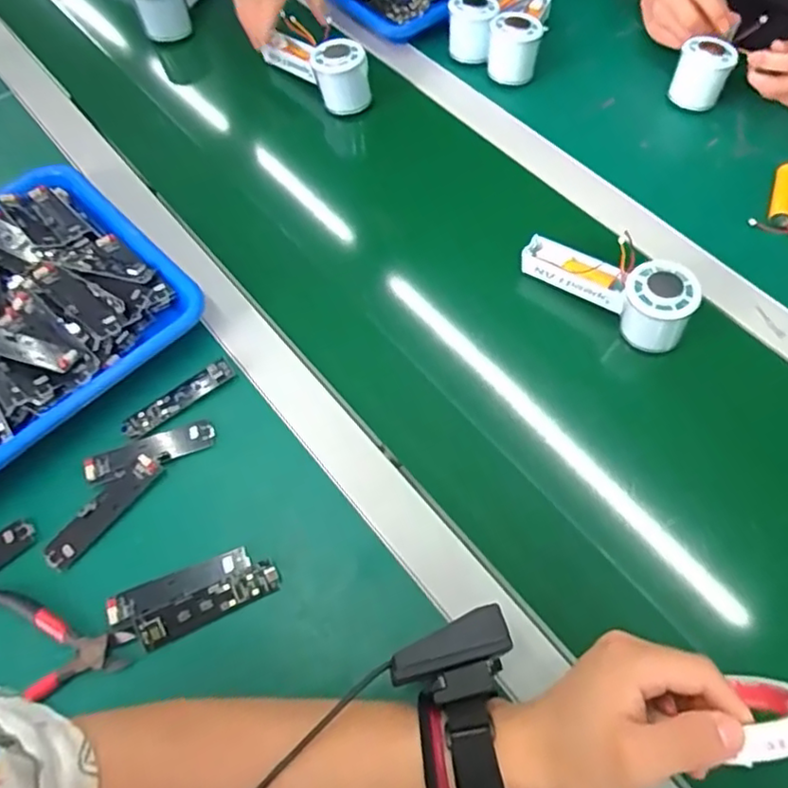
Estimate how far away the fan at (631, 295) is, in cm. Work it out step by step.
Endpoints: (533, 236), (687, 325)
Real span ≈ 15.4 cm
Apparent span = √((687 − 533)² + (325 − 236)²) = 178 px
Focal length ≈ 610 px
Distance = focal length × real span / apparent span = 610 × 15.4 / 178 = 52.8 cm
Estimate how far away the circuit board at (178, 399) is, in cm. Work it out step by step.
Endpoints: (124, 435), (230, 366)
Real span ≈ 10.2 cm
Apparent span = √((230 − 124)² + (435 − 366)²) = 126 px
Distance = focal length × real span / apparent span = 610 × 10.2 / 126 = 49.4 cm
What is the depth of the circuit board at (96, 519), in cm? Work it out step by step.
Endpoints: (154, 458), (49, 566)
Real span ≈ 11.0 cm
Apparent span = √((154 − 49)² + (566 − 458)²) = 151 px
Distance = focal length × real span / apparent span = 610 × 11.0 / 151 = 44.4 cm
